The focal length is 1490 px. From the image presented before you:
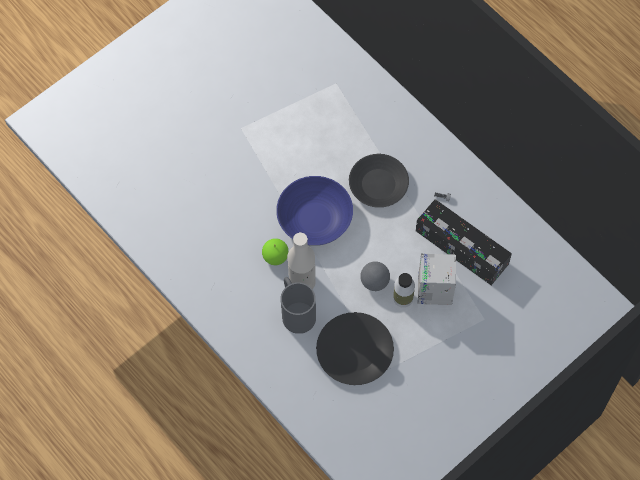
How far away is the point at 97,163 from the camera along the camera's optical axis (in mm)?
3496

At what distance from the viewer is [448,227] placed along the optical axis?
3348mm

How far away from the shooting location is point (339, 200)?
11.250ft

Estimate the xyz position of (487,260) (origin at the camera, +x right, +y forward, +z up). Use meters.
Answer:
(0.373, 3.314, -0.046)

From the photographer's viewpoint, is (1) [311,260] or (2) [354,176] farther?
(2) [354,176]

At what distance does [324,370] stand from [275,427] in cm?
75.1

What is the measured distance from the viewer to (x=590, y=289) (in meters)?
3.351

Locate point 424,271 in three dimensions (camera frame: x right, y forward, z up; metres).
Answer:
(0.227, 3.237, -0.069)

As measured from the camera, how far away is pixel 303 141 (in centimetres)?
351.4

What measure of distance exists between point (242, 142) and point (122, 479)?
100.7cm

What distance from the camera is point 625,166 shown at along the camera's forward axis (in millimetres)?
3242

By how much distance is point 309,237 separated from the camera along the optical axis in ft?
11.163

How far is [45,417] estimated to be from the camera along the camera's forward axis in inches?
156.97

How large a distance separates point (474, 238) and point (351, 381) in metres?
0.427

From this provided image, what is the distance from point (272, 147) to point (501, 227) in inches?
22.42
